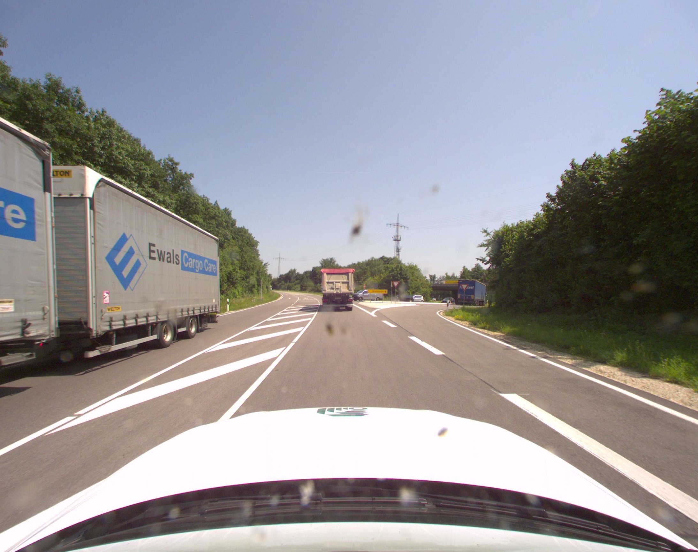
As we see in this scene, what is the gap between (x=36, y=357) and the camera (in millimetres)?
5688

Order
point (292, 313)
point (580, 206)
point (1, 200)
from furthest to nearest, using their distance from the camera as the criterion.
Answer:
point (292, 313)
point (580, 206)
point (1, 200)

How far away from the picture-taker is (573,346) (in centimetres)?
817

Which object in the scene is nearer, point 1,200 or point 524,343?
point 1,200

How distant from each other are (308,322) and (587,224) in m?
13.4

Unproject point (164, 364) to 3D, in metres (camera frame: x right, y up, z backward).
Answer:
(-3.99, -1.89, -6.45)

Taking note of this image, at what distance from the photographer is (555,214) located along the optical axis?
649 inches

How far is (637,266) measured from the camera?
36.2ft

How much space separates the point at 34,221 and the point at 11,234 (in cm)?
43

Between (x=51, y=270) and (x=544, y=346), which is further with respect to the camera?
(x=544, y=346)

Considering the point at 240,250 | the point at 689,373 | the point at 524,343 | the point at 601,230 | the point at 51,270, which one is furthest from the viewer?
the point at 240,250

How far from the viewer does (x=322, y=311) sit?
2430 centimetres

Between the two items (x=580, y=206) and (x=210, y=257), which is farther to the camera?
(x=580, y=206)

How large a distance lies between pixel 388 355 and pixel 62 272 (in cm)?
658

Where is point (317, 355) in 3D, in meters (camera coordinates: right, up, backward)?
(-0.78, -1.90, -7.37)

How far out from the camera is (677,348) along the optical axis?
694 centimetres

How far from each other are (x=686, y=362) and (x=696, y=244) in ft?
18.3

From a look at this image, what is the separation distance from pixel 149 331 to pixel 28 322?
14.2 ft

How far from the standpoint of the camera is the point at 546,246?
55.4 feet

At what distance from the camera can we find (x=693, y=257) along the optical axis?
9.25 m

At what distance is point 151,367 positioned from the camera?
6.22 meters

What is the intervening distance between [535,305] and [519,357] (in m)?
12.3

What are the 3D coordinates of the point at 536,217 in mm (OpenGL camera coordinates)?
(11873, 3611, -20407)
